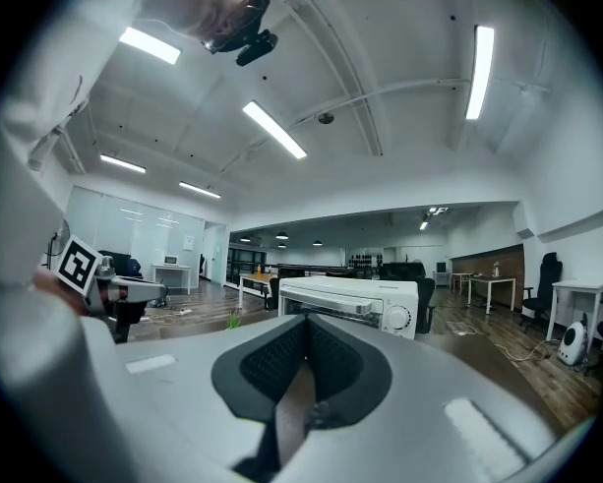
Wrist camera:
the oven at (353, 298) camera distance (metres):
0.33
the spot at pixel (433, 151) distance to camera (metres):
1.91
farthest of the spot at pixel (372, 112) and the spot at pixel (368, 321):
spot at pixel (372, 112)
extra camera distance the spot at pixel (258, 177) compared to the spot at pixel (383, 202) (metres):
1.61
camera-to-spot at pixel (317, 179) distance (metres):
3.30
